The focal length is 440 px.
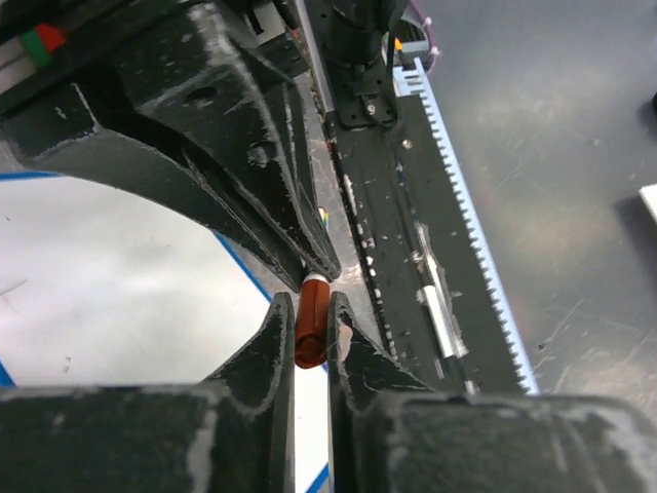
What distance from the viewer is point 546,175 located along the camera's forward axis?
499 mm

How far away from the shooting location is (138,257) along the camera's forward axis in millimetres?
327

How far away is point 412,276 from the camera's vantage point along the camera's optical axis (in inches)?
17.40

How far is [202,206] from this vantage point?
134mm

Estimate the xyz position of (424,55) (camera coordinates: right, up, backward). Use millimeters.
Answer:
(114, 226, -529)

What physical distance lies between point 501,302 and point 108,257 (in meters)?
0.357

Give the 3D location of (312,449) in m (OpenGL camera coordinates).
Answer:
(-0.002, -0.023, -0.051)

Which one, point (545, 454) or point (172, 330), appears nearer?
point (545, 454)

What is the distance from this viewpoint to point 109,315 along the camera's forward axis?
11.01 inches

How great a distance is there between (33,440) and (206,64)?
2.78 inches

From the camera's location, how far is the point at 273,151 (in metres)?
0.119

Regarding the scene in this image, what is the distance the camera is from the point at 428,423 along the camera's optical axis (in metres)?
0.034

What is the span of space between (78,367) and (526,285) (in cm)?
40.1

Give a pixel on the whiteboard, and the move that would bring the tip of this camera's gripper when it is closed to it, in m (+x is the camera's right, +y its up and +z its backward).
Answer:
[82, 277], offset (-0.156, -0.001, -0.136)

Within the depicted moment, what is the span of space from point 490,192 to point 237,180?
1.339 feet

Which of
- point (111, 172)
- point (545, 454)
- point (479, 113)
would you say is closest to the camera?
point (545, 454)

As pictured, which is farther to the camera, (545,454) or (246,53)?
(246,53)

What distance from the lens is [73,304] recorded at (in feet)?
0.882
